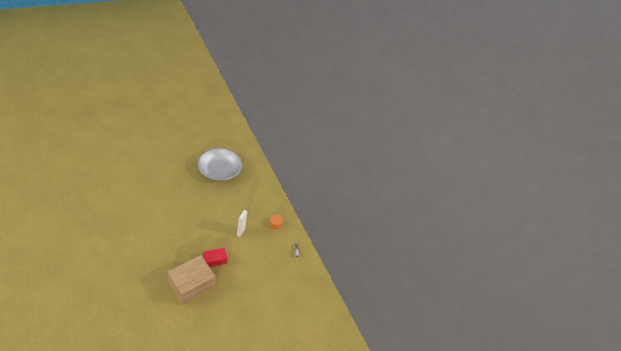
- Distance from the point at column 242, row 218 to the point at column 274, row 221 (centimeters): 8.0
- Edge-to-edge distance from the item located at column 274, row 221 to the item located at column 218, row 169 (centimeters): 11.7
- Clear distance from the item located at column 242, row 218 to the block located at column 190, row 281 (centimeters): 9.1
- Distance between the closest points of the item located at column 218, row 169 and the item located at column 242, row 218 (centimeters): 10.6
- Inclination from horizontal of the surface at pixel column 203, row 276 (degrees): 0
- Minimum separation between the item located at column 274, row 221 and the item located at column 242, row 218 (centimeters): 4.8
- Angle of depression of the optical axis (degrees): 47
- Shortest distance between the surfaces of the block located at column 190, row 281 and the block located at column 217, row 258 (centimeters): 0.6
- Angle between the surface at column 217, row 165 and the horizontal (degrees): 0
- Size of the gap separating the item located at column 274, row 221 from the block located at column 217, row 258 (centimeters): 10.6
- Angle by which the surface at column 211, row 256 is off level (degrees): 0
